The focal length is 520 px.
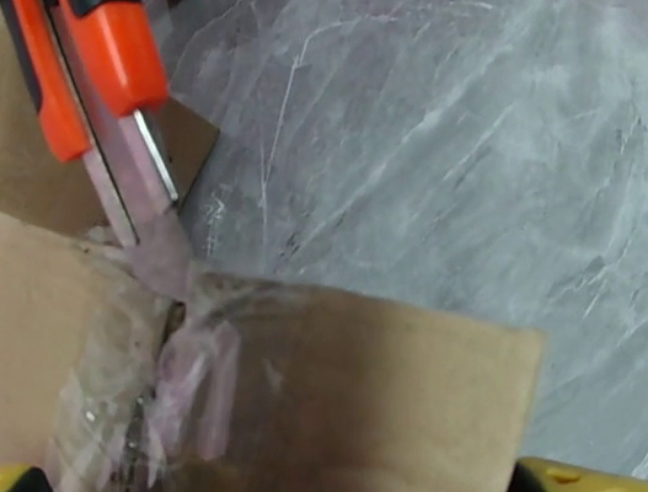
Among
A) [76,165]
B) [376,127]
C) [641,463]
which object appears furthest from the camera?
[376,127]

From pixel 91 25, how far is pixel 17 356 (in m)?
0.079

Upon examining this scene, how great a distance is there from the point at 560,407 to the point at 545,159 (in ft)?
0.371

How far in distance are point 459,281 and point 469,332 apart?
0.557ft

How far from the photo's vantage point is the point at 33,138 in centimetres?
21.4

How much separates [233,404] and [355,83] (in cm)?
23.7

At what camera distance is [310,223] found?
0.900ft

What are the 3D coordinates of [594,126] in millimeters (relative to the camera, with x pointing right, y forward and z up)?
(132, 218, 57)

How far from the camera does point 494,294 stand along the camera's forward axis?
0.224 metres

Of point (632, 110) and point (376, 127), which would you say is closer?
point (632, 110)

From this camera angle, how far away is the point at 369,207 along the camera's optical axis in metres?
0.262

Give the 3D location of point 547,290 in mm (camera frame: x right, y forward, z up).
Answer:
(100, 214, -20)

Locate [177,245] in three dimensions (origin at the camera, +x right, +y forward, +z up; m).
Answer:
(-0.025, 0.088, 0.000)

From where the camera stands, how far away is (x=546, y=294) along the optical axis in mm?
214

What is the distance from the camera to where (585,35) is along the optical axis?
227 millimetres

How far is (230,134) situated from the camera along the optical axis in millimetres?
315

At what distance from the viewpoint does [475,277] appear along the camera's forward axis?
230 millimetres

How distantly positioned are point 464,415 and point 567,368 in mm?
163

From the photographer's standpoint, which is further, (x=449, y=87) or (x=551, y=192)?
(x=449, y=87)

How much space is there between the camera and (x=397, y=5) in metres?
0.283

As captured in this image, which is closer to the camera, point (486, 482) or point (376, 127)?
point (486, 482)

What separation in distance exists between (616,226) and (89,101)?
0.213 meters

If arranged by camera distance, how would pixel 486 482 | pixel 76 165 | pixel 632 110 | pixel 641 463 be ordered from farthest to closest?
pixel 76 165, pixel 632 110, pixel 641 463, pixel 486 482
